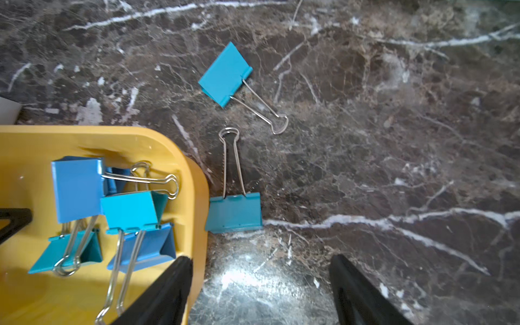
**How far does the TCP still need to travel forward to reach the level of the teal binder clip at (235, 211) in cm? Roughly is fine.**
7

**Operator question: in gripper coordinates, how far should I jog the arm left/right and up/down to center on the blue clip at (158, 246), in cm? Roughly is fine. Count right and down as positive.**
[-9, 4]

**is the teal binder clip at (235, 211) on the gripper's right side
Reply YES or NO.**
NO

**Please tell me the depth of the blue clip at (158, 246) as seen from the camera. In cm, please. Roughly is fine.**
16

